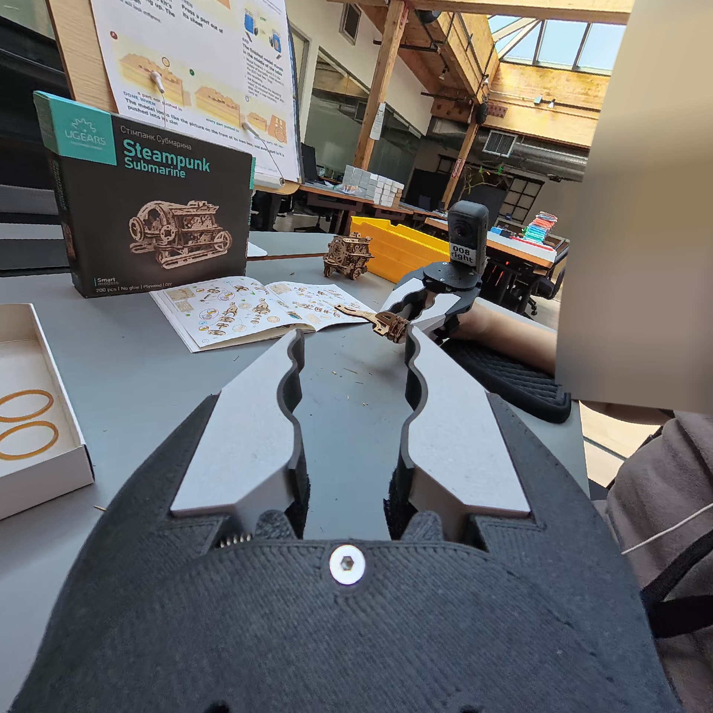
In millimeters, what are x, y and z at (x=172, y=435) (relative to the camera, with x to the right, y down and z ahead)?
(-48, 21, 79)

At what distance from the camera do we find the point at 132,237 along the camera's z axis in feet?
1.053

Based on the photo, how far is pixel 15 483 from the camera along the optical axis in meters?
0.140

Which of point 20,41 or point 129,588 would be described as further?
point 20,41

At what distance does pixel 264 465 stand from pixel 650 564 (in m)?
0.298

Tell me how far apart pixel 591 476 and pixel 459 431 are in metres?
1.876

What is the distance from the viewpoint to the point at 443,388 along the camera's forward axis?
9.4 cm

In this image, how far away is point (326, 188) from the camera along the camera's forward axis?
106.82 inches

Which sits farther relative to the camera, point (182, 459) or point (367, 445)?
point (367, 445)

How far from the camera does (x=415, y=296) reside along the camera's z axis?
382 millimetres

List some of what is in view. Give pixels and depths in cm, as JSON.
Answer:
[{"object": "dark kit box", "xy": [154, 216], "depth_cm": 32.6}]

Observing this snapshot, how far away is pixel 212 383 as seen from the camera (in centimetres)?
26.6

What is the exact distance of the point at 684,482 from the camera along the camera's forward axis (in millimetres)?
221

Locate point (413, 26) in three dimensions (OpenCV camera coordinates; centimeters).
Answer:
(91.5, -533.3, 483.5)

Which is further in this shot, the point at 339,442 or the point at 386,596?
the point at 339,442

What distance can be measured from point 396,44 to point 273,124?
5.003 m

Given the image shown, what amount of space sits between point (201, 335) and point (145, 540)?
0.289 metres

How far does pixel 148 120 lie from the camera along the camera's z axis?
361 millimetres
